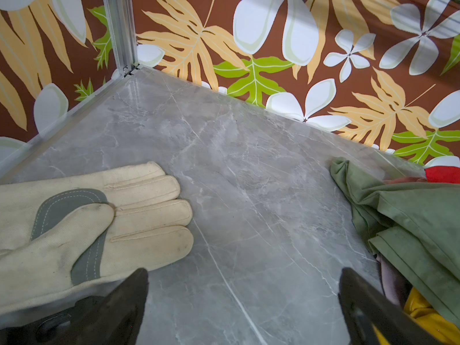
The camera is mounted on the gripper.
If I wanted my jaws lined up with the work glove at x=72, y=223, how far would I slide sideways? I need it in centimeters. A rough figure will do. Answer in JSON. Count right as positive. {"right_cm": -18}
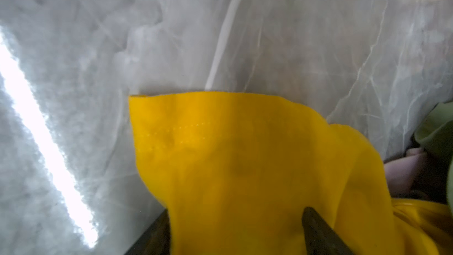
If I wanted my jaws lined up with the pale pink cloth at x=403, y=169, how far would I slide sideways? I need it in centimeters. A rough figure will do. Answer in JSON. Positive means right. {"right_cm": 15}
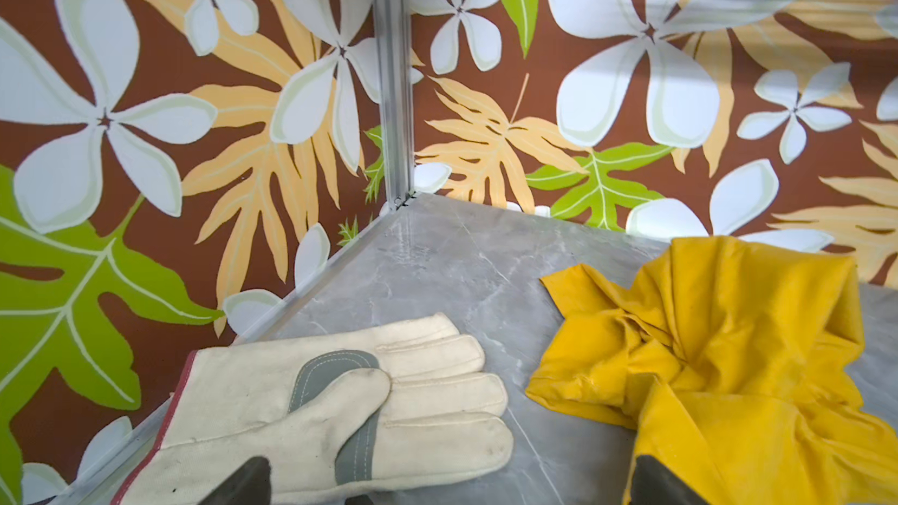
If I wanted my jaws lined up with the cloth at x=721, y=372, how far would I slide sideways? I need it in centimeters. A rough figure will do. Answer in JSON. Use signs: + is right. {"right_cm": 17}
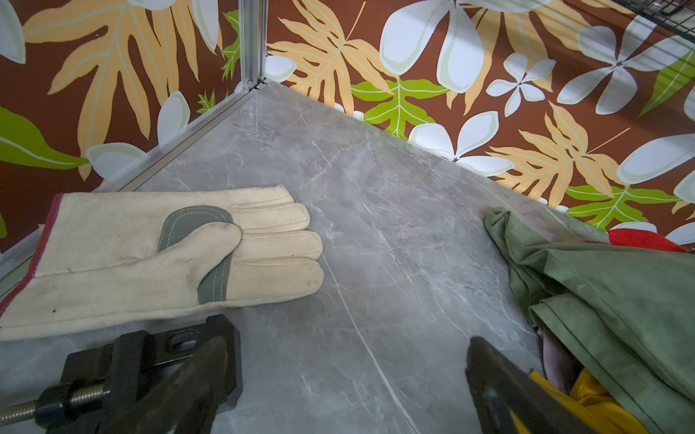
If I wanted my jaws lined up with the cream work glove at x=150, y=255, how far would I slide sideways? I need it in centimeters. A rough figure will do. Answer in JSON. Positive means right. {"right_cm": -18}
